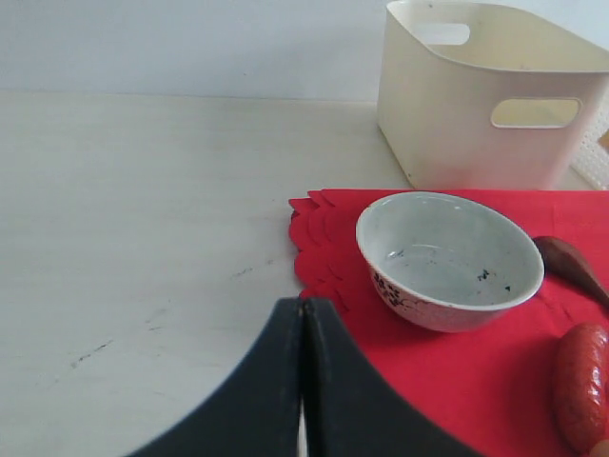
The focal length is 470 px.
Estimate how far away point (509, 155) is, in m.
0.430
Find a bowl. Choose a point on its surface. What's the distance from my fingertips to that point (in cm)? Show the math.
Where the fingertips would meet: pixel (309, 332), depth ≈ 12.0 cm
Bowl: pixel (447, 258), depth ≈ 37.2 cm
Ahead = object depth - fingertip depth = 37.2 - 12.0 = 25.2 cm
Right of the fingertips ≈ 11.3 cm
Down from the fingertips ≈ 0.9 cm
Straight-line distance = √(ahead² + right² + down²) = √(25.2² + 11.3² + 0.9²) = 27.6 cm
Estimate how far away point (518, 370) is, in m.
0.305
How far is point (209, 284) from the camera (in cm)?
36.6
